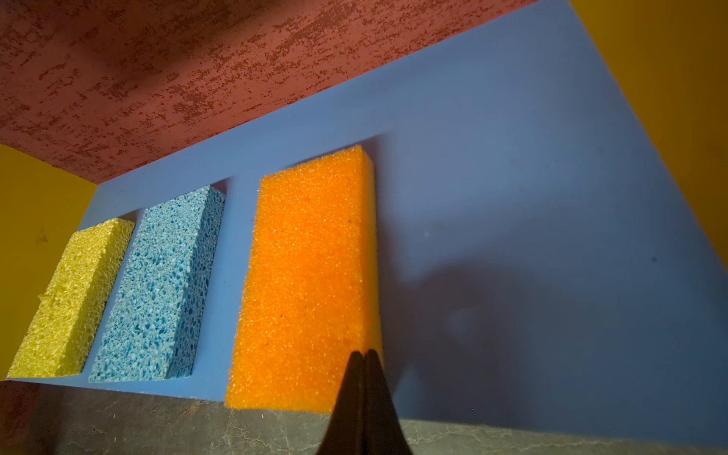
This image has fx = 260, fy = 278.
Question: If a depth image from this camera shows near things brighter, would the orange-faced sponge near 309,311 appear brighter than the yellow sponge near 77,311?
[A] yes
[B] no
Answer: [A] yes

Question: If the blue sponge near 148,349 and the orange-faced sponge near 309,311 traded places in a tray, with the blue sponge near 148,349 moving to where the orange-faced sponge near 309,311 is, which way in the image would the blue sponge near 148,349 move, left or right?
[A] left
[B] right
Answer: [B] right

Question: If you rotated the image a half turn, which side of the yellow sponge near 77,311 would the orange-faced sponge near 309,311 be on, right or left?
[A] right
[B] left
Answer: [B] left

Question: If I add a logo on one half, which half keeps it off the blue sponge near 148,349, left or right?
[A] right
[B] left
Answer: [A] right

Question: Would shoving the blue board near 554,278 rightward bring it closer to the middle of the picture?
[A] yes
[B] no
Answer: [B] no

